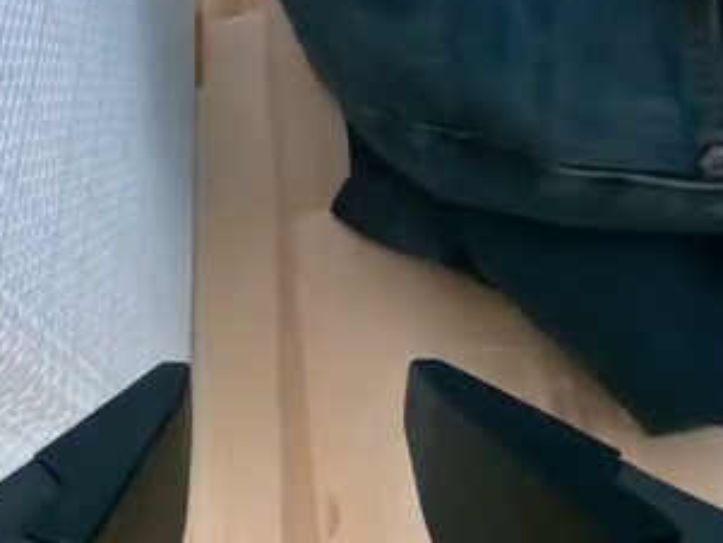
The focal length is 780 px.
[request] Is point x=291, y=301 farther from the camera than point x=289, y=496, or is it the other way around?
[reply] Point x=291, y=301 is further away.
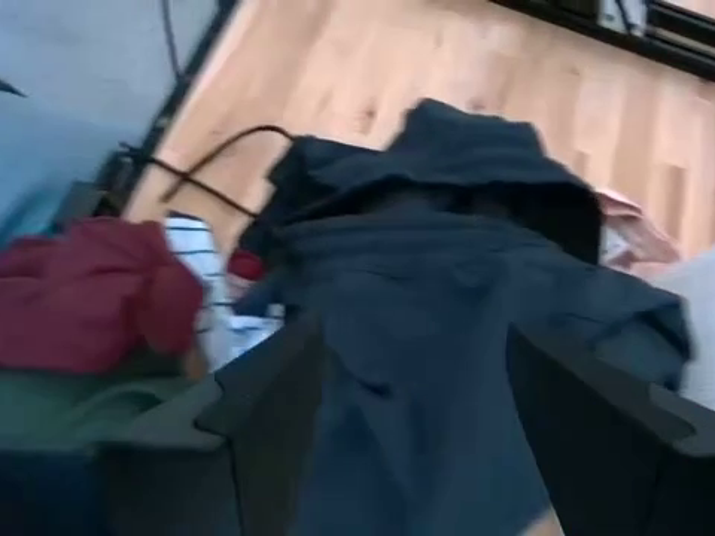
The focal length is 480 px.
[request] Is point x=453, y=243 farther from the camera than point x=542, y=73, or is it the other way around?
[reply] Point x=542, y=73 is further away.
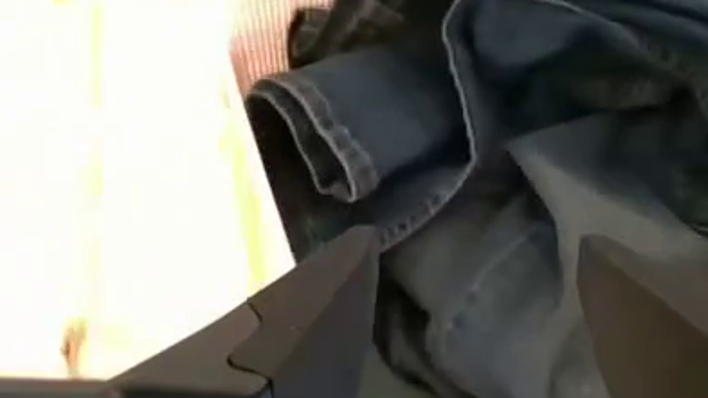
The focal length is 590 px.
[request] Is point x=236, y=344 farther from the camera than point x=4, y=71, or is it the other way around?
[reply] Point x=4, y=71 is further away.
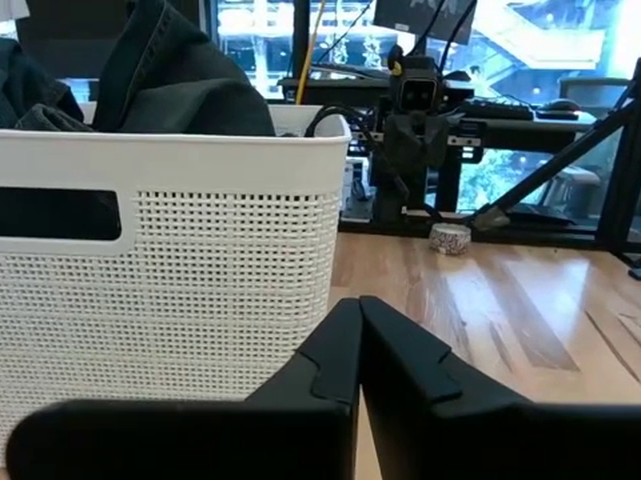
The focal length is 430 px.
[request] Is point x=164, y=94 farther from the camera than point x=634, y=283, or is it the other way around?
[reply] Point x=634, y=283 is further away.
